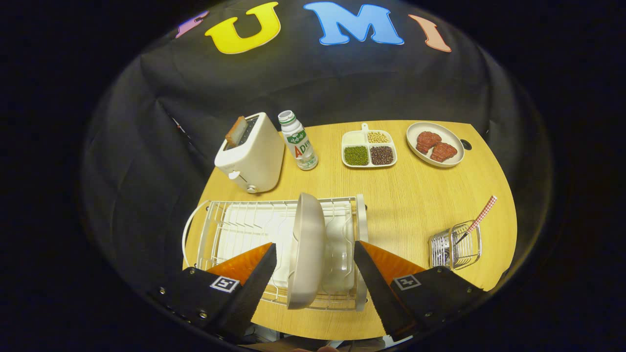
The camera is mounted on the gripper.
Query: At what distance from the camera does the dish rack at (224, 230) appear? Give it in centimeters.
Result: 39.7
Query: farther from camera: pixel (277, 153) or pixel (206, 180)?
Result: pixel (206, 180)
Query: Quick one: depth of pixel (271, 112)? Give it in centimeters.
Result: 60.6
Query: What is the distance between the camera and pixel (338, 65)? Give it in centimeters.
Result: 43.4
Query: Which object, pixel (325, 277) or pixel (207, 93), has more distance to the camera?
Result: pixel (207, 93)
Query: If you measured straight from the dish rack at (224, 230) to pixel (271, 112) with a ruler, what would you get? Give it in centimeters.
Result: 55.4
